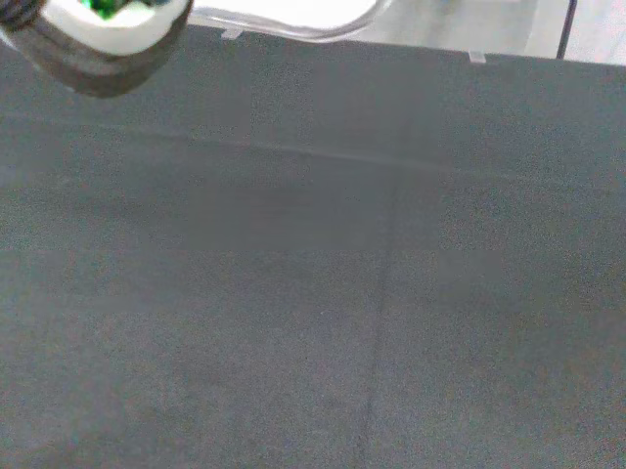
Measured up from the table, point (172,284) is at 0 mm.
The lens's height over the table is 212 mm.
